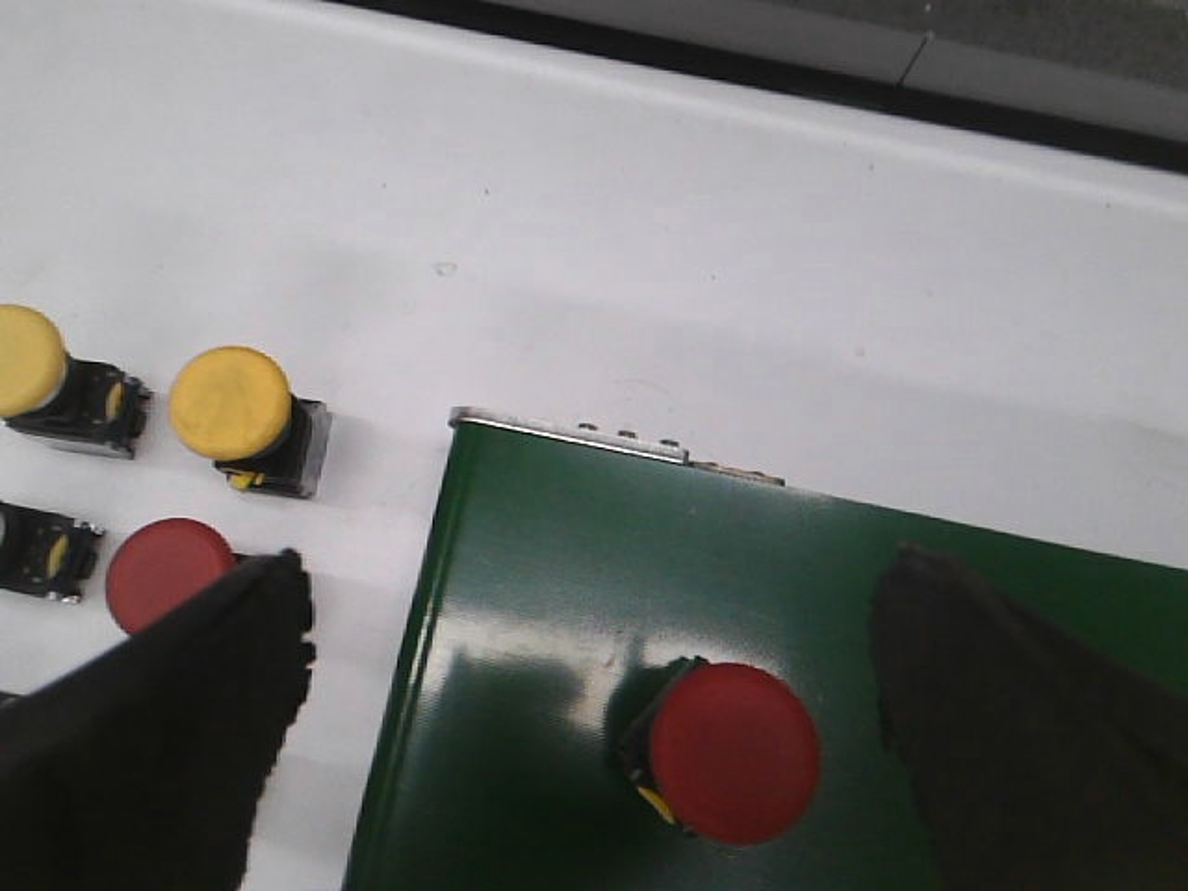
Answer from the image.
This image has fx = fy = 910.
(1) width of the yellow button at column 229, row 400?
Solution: ~3.7 cm
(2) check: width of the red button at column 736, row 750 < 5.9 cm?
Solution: yes
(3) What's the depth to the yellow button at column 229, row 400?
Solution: ~29.0 cm
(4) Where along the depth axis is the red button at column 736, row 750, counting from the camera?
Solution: ~20.8 cm
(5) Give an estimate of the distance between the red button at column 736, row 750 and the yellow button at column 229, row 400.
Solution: ~18.7 cm
